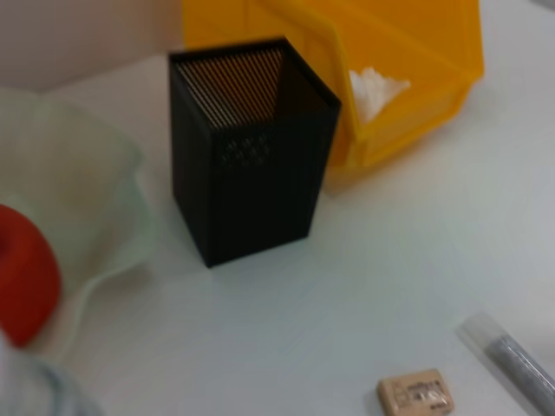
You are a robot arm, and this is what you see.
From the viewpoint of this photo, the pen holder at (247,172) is 27.3 centimeters away.
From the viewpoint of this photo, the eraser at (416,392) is 26.9 centimeters away.
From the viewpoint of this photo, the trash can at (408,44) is 42.1 centimeters away.
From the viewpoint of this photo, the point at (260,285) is 31.9 centimeters away.
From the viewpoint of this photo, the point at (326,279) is 32.7 centimeters away.
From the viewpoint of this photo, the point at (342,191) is 38.4 centimeters away.
